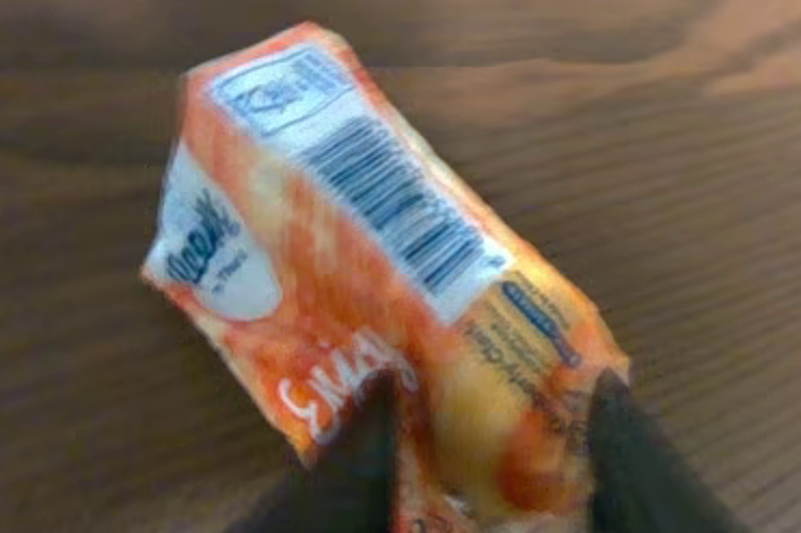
the barcode at (430, 240) size along longest axis	1 inch.
